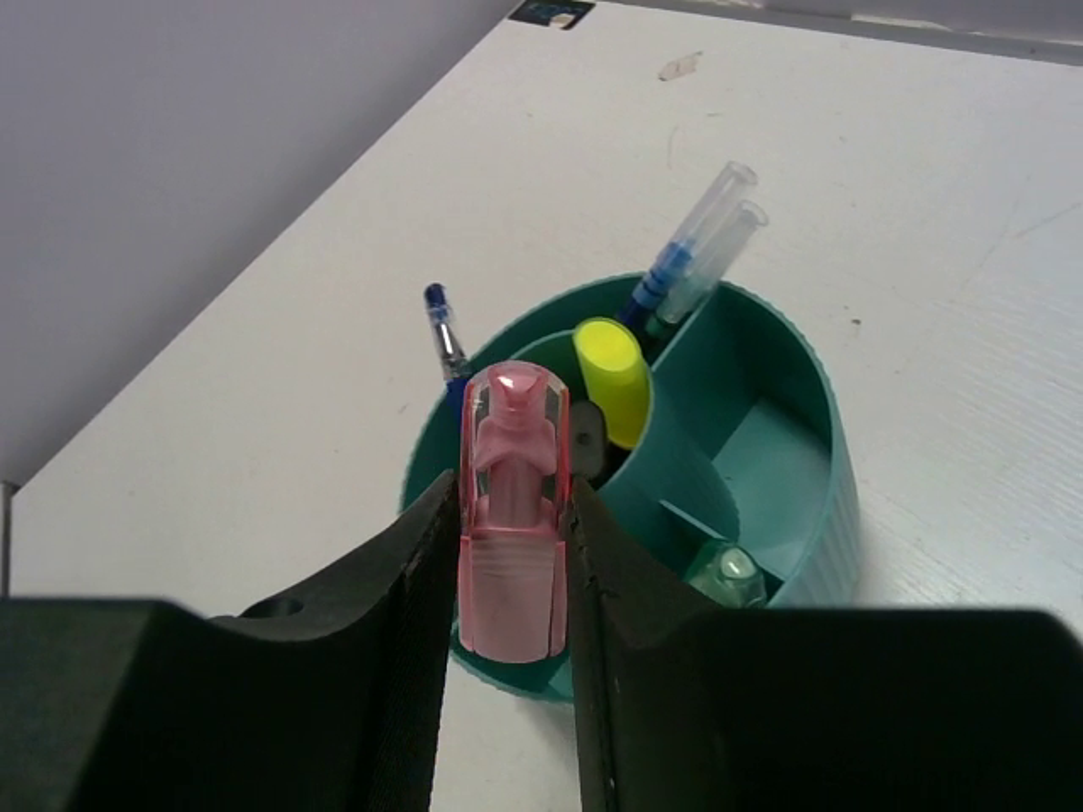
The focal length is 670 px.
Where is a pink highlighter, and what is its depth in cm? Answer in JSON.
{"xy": [513, 482], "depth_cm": 13.9}
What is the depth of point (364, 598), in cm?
8.2
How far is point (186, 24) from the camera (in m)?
0.548
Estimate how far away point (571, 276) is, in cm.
40.6
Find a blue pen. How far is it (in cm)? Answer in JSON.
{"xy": [449, 351], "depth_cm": 25.0}
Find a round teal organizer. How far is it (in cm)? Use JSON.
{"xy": [738, 457], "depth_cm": 26.3}
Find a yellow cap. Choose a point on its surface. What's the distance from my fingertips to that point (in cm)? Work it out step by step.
Where the fingertips would meet: pixel (513, 490), depth ≈ 14.9 cm
Yellow cap: pixel (611, 359), depth ≈ 17.8 cm
Ahead = object depth − fingertip depth = 17.8 − 14.9 = 2.9 cm
Right of the fingertips ≈ 2.5 cm
Down from the fingertips ≈ -3.2 cm
Distance = √(ahead² + right² + down²) = √(2.9² + 2.5² + (-3.2)²) = 5.0 cm
